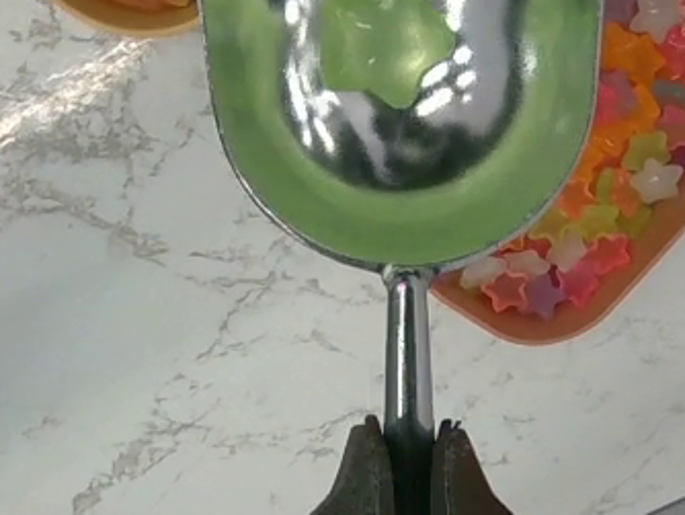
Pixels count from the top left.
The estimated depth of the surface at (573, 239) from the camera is 35 cm.
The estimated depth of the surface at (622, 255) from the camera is 34 cm.
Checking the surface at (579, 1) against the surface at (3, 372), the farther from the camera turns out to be the surface at (3, 372).
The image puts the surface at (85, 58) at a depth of 32 cm.
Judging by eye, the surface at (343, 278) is 37 cm from the camera.
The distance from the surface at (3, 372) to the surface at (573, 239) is 26 cm.
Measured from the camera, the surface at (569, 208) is 34 cm away.
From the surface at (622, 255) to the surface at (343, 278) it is 12 cm.
